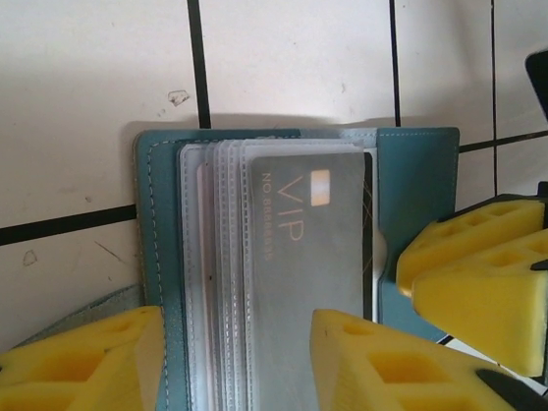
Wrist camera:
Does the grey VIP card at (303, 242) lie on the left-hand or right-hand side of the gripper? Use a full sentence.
The grey VIP card at (303, 242) lies to the gripper's right.
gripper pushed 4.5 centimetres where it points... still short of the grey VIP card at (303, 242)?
no
